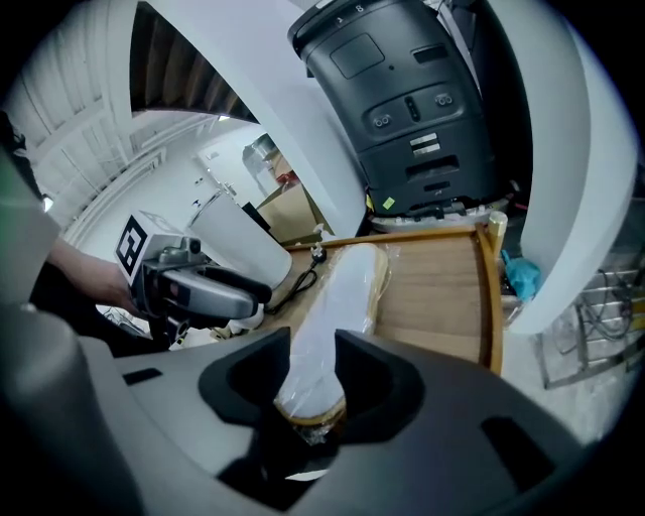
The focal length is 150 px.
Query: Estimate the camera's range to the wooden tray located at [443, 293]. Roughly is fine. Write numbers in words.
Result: one hundred fifty-one millimetres
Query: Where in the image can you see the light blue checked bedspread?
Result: no light blue checked bedspread in this image
